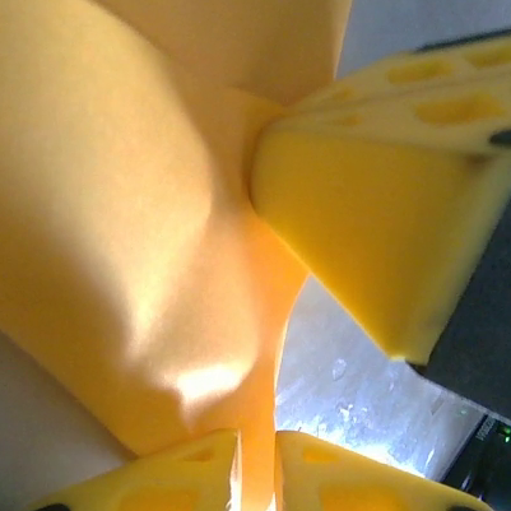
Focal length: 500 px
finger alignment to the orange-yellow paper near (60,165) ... Left: 2 cm and up: 6 cm
